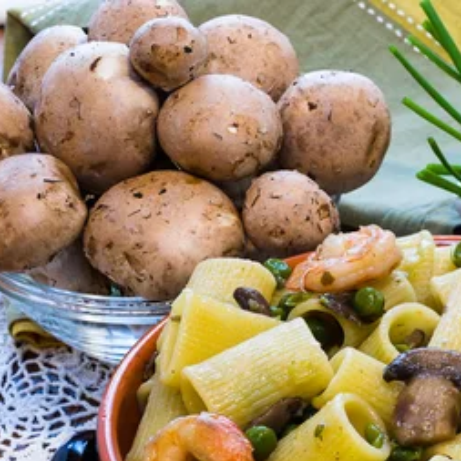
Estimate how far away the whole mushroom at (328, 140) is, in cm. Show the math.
Edges: (334, 70), (334, 196)
True span: about 4.8 cm
Span in pixels = 196 - 70 = 126 px
Focal length: about 2030 px
Depth = focal length * true span / span in pixels = 2030 * 4.8 / 126 = 77.3 cm
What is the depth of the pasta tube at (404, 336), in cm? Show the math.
Edges: (422, 303), (380, 361)
True span: about 2.3 cm
Span in pixels = sqrt((422 - 380)^2 + (361 - 303)^2) = 72 px
Depth = focal length * true span / span in pixels = 2030 * 2.3 / 72 = 64.8 cm
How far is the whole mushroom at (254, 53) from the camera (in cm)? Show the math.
Edges: (198, 29), (299, 70)
True span: about 4.2 cm
Span in pixels = sqrt((299 - 198)^2 + (70 - 29)^2) = 109 px
Depth = focal length * true span / span in pixels = 2030 * 4.2 / 109 = 78.2 cm
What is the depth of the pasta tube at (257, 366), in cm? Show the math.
Edges: (189, 411), (321, 349)
True span: about 4.5 cm
Span in pixels = sqrt((321 - 189)^2 + (411 - 349)^2) = 146 px
Depth = focal length * true span / span in pixels = 2030 * 4.5 / 146 = 62.6 cm
